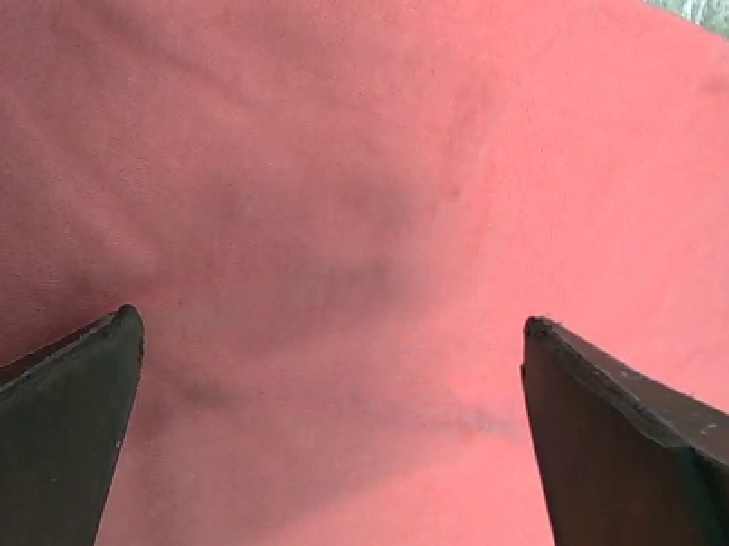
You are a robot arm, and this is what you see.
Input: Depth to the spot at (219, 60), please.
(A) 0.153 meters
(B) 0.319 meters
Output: A
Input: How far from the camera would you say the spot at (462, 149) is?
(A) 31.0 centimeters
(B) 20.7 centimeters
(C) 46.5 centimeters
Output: B
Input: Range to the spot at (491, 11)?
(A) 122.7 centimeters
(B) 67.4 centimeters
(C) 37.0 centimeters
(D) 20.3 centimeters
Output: D
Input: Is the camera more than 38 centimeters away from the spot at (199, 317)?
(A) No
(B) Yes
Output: A
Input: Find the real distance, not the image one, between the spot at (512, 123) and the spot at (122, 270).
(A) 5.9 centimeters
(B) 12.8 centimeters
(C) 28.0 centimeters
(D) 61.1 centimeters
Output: B
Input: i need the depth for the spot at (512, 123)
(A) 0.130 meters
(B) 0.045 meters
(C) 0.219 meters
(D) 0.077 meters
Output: C
